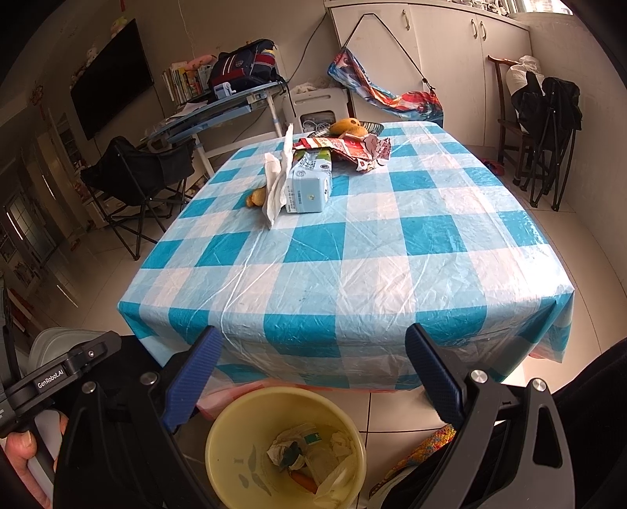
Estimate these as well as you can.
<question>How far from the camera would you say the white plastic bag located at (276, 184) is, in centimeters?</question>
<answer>24.9</answer>
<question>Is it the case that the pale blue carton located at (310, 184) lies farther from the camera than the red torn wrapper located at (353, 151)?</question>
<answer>no</answer>
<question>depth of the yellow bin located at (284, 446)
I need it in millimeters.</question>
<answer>384</answer>
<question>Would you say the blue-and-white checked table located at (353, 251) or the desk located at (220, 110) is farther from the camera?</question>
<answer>desk</answer>
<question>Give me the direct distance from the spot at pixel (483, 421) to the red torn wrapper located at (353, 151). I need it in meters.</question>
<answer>0.350</answer>
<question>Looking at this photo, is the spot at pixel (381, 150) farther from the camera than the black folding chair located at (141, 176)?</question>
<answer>no</answer>
